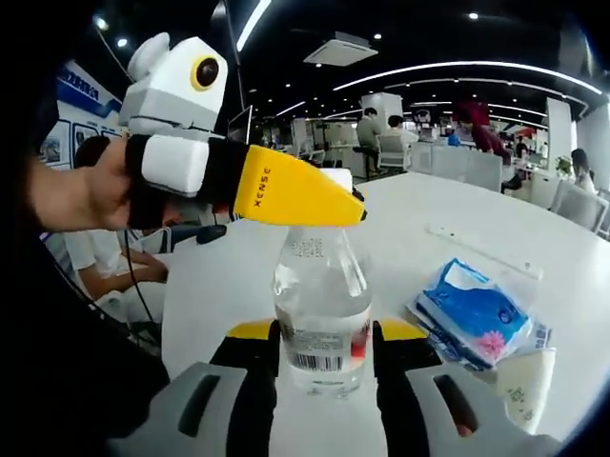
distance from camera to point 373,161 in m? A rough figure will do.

Approximately 3.4 m.

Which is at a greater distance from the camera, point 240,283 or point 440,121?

It would be point 440,121.

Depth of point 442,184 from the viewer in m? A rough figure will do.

Roughly 0.8 m from the viewpoint.

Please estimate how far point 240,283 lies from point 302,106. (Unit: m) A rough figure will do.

It's about 6.1 m.

